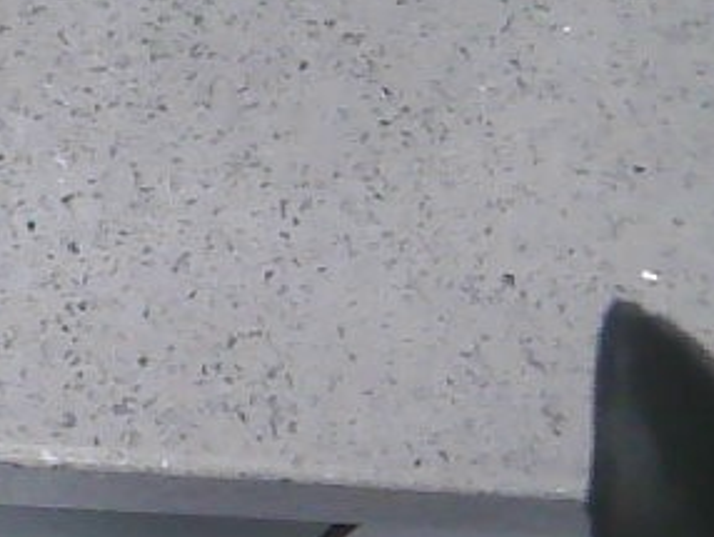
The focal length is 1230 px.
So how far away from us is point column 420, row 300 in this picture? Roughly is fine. ~27 cm
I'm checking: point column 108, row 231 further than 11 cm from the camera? Yes
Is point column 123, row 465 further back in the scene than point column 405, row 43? No
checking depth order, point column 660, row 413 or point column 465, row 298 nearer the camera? Point column 660, row 413
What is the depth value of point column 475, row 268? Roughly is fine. ~28 cm
